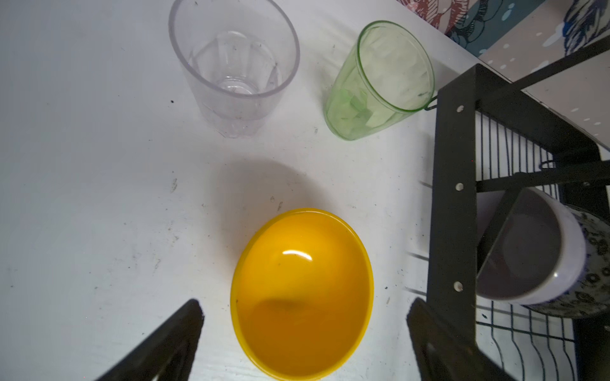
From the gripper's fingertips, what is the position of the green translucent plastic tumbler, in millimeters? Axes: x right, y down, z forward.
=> (55, -119, 93)
